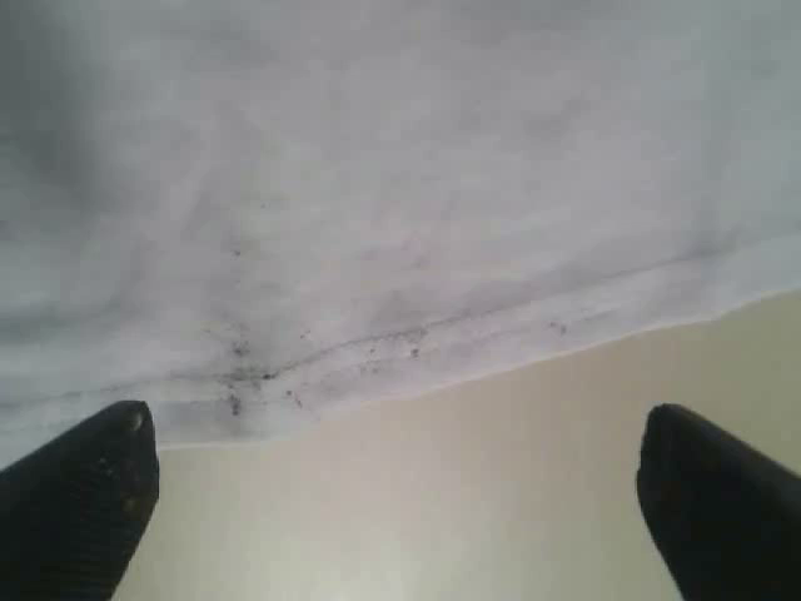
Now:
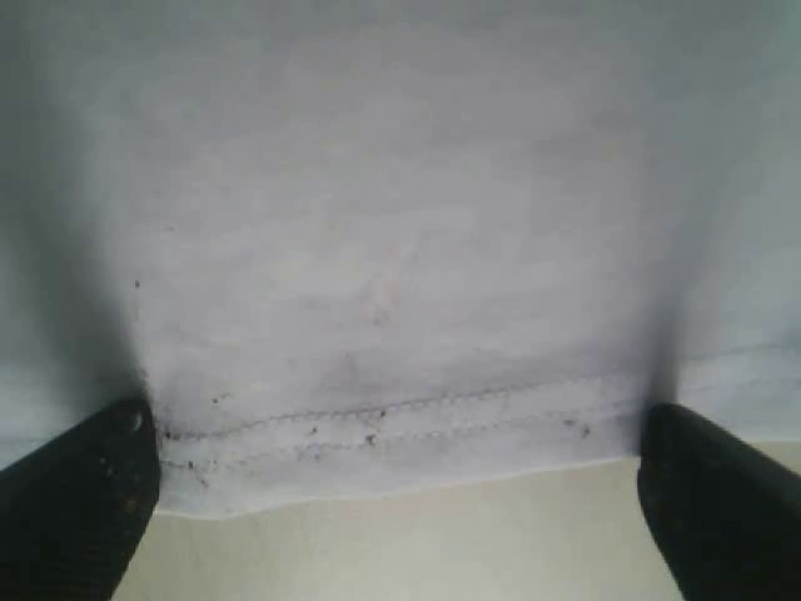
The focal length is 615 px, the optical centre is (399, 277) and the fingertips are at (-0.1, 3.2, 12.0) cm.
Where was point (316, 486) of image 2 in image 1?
[374, 391]
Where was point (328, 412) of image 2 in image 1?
[383, 336]
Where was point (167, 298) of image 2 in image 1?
[261, 262]
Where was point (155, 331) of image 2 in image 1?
[253, 289]
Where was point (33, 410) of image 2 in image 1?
[149, 359]
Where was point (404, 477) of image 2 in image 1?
[438, 377]
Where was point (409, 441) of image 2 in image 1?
[442, 351]
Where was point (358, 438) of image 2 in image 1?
[406, 353]
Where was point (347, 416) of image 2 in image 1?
[397, 337]
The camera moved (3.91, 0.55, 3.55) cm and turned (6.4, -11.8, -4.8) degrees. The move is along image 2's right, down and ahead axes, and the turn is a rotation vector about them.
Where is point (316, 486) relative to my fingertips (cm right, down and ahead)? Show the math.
Same point in image 1: (374, 391)
Lens distortion: small
Without the rotation = (374, 391) rotated by (-6.4, 11.8, 4.8) degrees = (490, 469)
Shift in x = 490 - 316 = 174 px
Pixels from centre = 490 - 399 = 91 px
Depth = (focal length * move right - pixels from centre * move ahead) / shift = (615 * 3.91 - 91 * 3.55) / 174 = (2404.65 - 323.05) / 174 = 2081.6 / 174 = 12.0 cm
Right of the camera = (x - centre x) * depth / focal length = (316 - 399) * 12.0 / 615 = -1.6 cm
Down from the camera = (y - centre y) * depth / focal length = (486 - 277) * 12.0 / 615 = 4.1 cm
From the fingertips = (right, down, depth) - fingertips = (-1.6, 4.1, 12.0) - (-0.1, 3.2, 12.0) = (-1.5, 0.9, 0.0) cm
If I closed now, would that point be between the fingertips? yes
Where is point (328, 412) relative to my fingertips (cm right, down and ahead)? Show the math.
Same point in image 1: (383, 336)
Lens distortion: small
Without the rotation = (383, 336) rotated by (-6.4, 11.8, 4.8) degrees = (504, 412)
Shift in x = 504 - 328 = 176 px
Pixels from centre = 504 - 399 = 105 px
Depth = (focal length * move right - pixels from centre * move ahead) / shift = (615 * 3.91 - 105 * 3.55) / 176 = (2404.65 - 372.75) / 176 = 2031.9 / 176 = 11.5 cm
Right of the camera = (x - centre x) * depth / focal length = (328 - 399) * 11.5 / 615 = -1.3 cm
Down from the camera = (y - centre y) * depth / focal length = (412 - 277) * 11.5 / 615 = 2.5 cm
From the fingertips = (right, down, depth) - fingertips = (-1.3, 2.5, 11.5) - (-0.1, 3.2, 12.0) = (-1.2, -0.7, -0.5) cm
If I closed now, would that point be between the fingertips? yes
